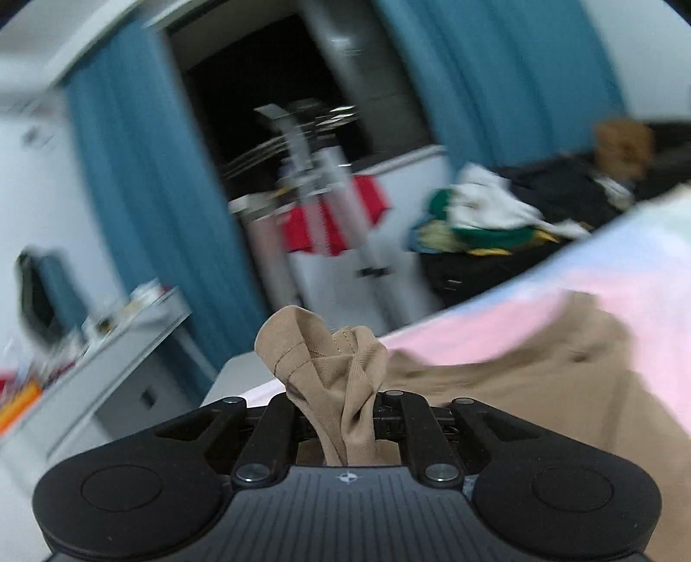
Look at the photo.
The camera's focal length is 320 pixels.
[request] dist the surface at 110,386 to the surface at 76,231 (cm)? No need to be exact.
[reply] approx 113 centimetres
[request] Tell me the distance between the camera and the surface at 567,80. [cm] No need to be exact.
[reply] Roughly 105 centimetres.
[request] Is the surface at 131,125 more than 300 centimetres from where the picture was taken?
[reply] Nope.
[request] Tell me: the surface at 76,231 or the surface at 504,195, which is nearer the camera?
[reply] the surface at 504,195
[request] The surface at 567,80 and the surface at 131,125: distance (cm)? No need to be exact.
[reply] About 251 centimetres.
